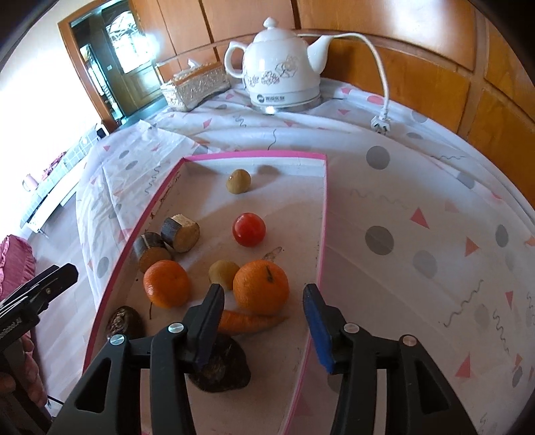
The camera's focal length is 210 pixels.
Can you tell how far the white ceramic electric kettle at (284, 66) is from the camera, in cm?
26.4cm
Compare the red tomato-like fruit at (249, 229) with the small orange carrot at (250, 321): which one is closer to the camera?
the small orange carrot
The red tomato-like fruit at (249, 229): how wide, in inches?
1.2in
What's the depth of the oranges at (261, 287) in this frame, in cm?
13.4cm
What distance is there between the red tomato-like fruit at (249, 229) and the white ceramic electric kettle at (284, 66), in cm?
29.7cm
